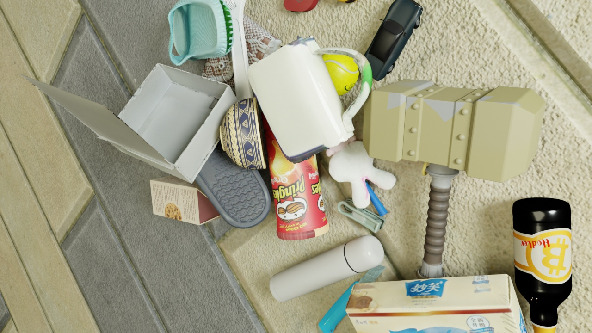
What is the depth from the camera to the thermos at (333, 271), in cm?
70.3
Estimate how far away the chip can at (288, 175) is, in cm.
68.3
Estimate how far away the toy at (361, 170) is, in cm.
63.3
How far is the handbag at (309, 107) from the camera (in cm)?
55.8
